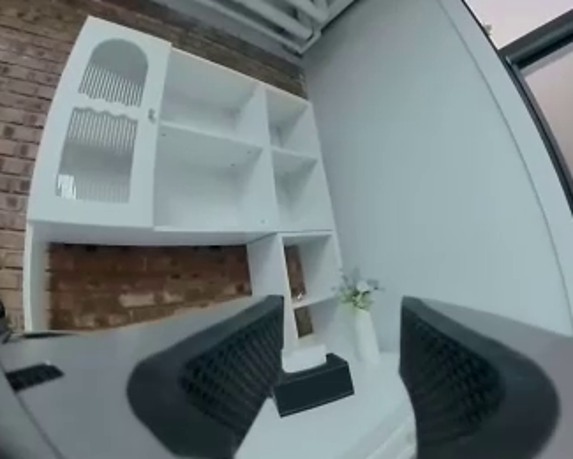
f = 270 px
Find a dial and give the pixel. I can't tell, because I don't see any dial.
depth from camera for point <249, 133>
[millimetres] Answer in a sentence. The distance from the camera to point <249, 133> comes out to 1067 mm.
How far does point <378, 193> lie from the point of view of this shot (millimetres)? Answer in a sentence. Looking through the camera, point <378, 193> is about 1268 mm away.
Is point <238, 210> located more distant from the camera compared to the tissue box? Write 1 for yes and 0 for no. 1
